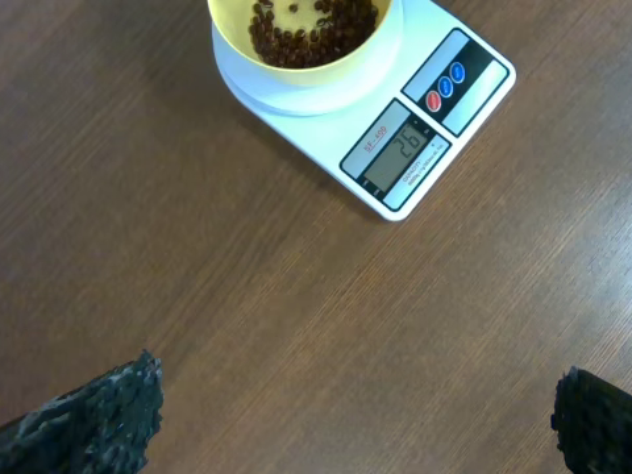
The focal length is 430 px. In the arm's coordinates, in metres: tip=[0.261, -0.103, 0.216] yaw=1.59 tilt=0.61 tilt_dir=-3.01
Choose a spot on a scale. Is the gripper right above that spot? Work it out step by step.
Scale: pixel (383, 125)
Spot straight below the gripper: (386, 328)
Offset right in the picture ≈ -0.002 m
Offset up in the picture ≈ 0.148 m
Picture right, in the arm's axes = (cos(yaw), sin(yaw)) = (cos(1.59), sin(1.59)) = (-0.019, 1.000)
Picture up, in the arm's axes = (-sin(yaw), cos(yaw)) = (-1.000, -0.019)
Move = offset right × picture right + offset up × picture up = -0.002 × (-0.019, 1.000) + 0.148 × (-1.000, -0.019) = (-0.148, -0.005) m
Target = tip + move = (0.261, -0.103) + (-0.148, -0.005) = (0.113, -0.108) m
Distance to move = √((-0.148)² + (-0.005)²) = 0.148 m
Lined up (within 0.02 m)? 0.148 ≥ 0.02, so no
